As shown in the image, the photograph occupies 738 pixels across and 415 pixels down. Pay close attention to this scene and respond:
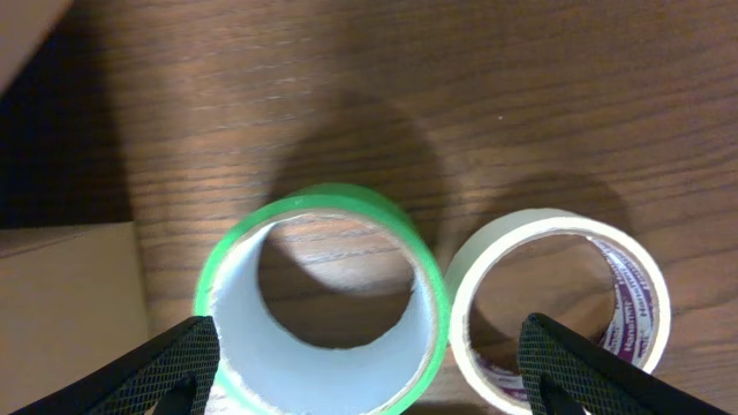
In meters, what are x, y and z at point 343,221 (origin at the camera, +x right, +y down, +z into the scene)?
(-0.011, 0.007, 0.175)

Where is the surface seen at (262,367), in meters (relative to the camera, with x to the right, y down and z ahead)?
(-0.041, 0.064, 0.148)

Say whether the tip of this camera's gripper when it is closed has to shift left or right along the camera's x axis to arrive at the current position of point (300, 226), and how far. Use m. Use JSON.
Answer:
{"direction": "left", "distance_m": 0.030}

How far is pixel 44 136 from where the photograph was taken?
6.79 inches

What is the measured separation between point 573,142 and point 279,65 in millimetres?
136

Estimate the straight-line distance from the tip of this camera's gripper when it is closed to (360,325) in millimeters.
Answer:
90

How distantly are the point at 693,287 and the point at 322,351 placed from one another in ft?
0.59

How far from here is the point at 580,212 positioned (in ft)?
0.56

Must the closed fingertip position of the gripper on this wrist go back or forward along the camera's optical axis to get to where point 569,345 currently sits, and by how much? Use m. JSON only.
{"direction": "back", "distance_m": 0.021}

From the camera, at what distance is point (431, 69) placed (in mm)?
165

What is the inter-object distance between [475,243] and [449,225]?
0.02 metres

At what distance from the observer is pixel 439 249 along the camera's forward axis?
0.577 feet

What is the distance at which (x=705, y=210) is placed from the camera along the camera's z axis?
0.17 meters

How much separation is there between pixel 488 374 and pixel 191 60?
0.640ft

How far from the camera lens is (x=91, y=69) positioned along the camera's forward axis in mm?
168

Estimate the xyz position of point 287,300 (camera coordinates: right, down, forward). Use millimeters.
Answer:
(-38, 46, 181)

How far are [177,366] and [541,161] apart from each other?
16.0cm

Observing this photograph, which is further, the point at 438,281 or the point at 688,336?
the point at 688,336

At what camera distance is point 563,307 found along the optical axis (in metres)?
0.18

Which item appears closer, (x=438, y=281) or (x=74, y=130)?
(x=438, y=281)

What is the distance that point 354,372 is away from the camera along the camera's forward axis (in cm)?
16.1

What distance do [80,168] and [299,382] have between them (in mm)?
141

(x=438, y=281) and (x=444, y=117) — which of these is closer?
(x=438, y=281)

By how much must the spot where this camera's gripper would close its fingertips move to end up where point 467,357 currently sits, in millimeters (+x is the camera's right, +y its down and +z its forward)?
(43, 29, 61)

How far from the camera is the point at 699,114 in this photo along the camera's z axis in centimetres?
16.5
